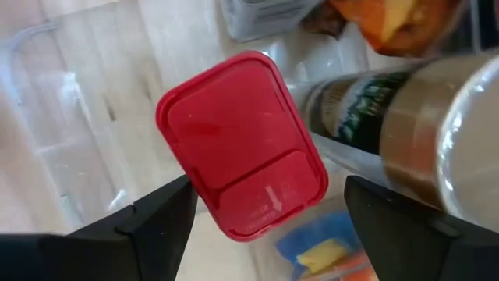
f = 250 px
Question: For alignment with the red-capped spice container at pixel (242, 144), how should the TCP move across and up or down in its own frame?
Answer: Adjust 1.3 centimeters left and 2.3 centimeters up.

Question: How far does the camera sit from the red-capped spice container?
Answer: 9.1 centimeters from the camera.

